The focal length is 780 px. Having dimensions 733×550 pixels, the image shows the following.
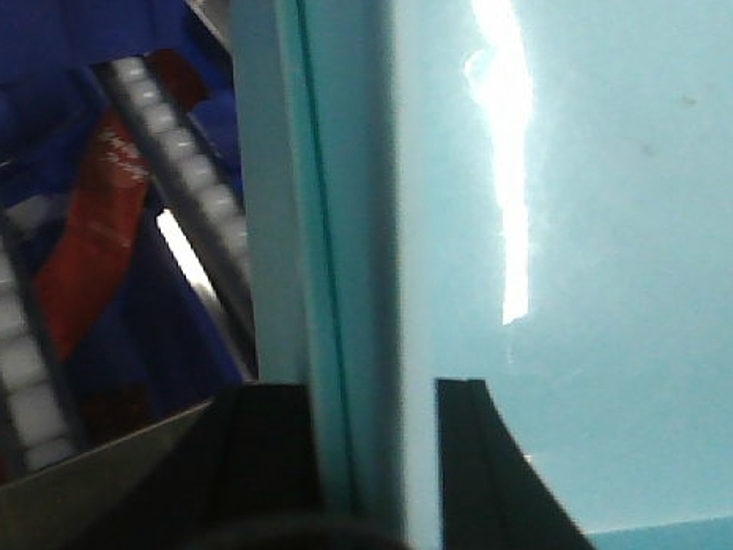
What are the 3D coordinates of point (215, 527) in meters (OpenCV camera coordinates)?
(-0.015, 0.025, 0.080)

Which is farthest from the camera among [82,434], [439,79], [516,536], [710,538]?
[82,434]

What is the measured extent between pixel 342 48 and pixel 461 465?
0.049m

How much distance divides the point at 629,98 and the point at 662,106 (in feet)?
0.033

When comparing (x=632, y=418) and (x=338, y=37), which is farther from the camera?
(x=632, y=418)

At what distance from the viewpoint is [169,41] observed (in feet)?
2.207

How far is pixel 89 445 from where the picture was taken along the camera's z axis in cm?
39.8

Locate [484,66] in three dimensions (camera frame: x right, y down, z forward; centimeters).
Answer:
(2.7, -4.7, 17.3)

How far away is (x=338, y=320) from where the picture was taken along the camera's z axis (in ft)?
0.311

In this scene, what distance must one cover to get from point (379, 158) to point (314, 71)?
2.5cm

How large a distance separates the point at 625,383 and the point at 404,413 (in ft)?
0.435

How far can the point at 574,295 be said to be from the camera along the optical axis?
18.9cm

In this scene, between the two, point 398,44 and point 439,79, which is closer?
point 398,44

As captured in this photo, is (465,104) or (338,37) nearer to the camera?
(338,37)

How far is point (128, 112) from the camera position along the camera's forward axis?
2.068 feet

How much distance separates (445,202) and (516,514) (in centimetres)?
9.7

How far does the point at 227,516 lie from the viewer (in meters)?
0.083

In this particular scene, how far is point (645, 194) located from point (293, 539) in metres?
0.146

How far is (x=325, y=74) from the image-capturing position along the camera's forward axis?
0.316 ft

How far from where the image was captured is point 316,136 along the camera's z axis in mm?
100

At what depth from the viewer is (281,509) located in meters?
0.086

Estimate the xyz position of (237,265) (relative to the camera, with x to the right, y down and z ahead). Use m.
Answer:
(-0.086, -0.006, 0.517)

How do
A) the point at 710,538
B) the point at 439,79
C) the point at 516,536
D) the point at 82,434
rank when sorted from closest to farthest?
the point at 516,536, the point at 439,79, the point at 710,538, the point at 82,434
